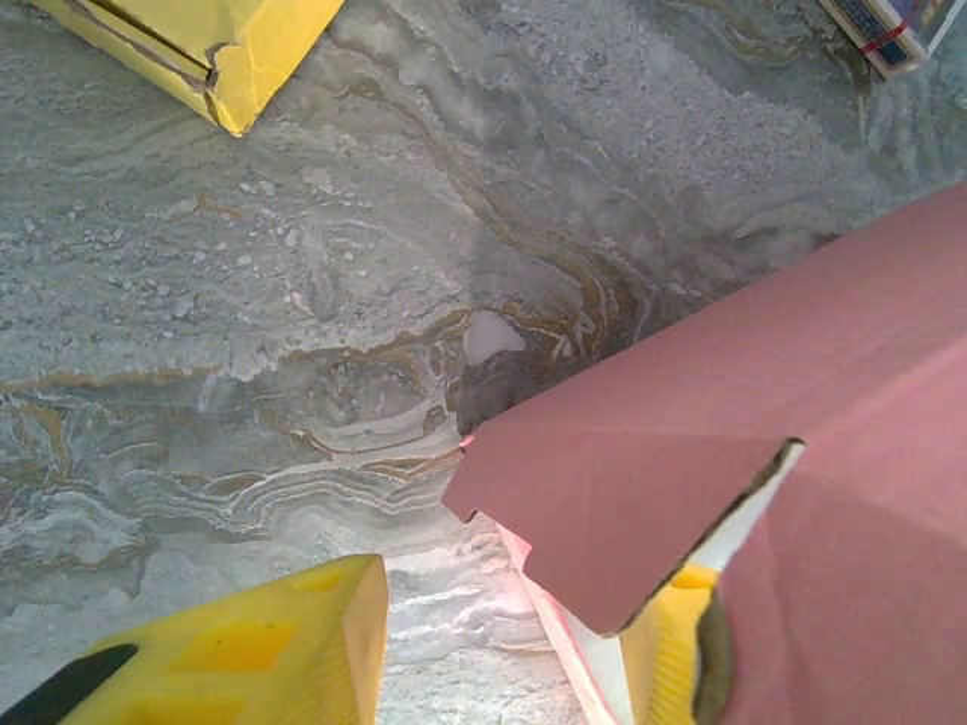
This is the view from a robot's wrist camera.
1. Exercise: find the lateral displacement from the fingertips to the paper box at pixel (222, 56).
7.0 centimetres to the left
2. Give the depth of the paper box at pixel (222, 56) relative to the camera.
about 14.9 centimetres
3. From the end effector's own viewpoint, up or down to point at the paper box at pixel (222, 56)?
up
